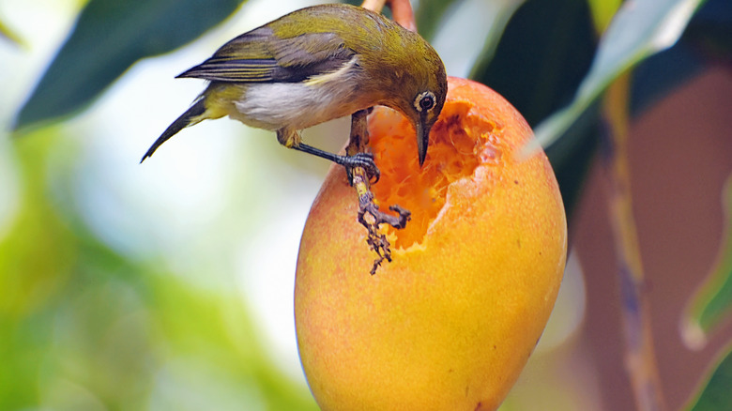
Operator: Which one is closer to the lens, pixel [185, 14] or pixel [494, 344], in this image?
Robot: pixel [494, 344]
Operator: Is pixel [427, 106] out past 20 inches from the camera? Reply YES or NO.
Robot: NO
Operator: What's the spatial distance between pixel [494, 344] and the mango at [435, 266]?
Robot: 1.1 inches
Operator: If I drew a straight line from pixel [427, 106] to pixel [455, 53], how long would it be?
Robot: 4.3 inches
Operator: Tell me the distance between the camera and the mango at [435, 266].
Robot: 12.5 inches
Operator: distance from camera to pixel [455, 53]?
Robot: 18.1 inches
